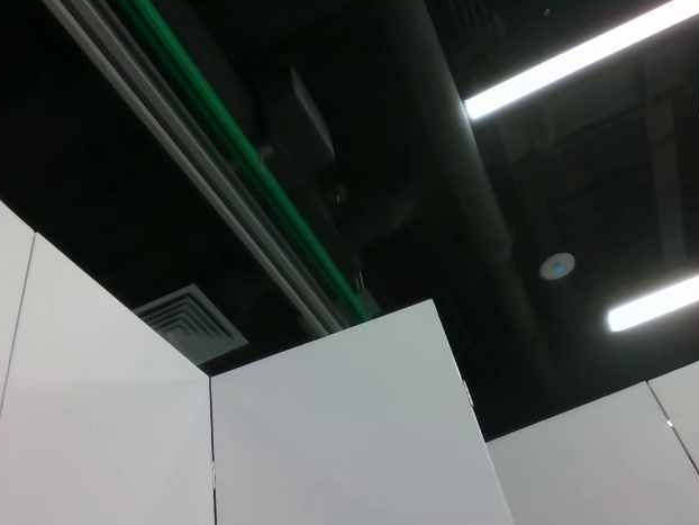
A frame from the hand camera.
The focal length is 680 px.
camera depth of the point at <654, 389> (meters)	1.5
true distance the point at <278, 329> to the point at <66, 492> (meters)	2.8
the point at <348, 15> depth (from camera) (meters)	2.6
